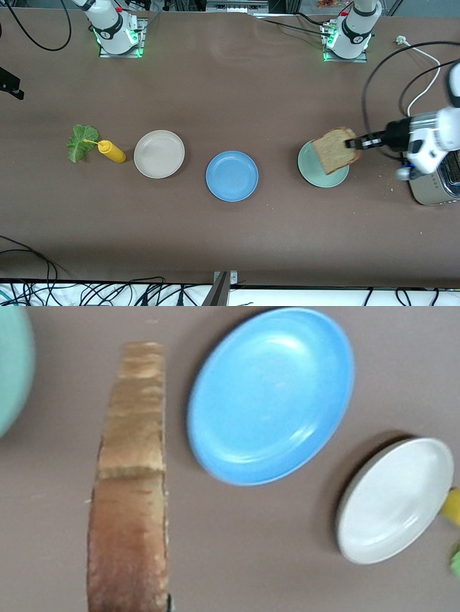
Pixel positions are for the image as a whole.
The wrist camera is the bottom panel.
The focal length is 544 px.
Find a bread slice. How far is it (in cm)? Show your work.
Position in the image: (129, 499)
Endpoints: (91, 497), (166, 497)
Size in pixels = 166 - 91 = 75 px
Physical size ~ 1.8 cm
Depth = focal length * physical size / size in pixels = 544 * 1.8 / 75 = 13.1 cm
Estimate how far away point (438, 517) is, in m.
0.850
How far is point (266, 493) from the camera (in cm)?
65.4
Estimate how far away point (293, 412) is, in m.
0.603
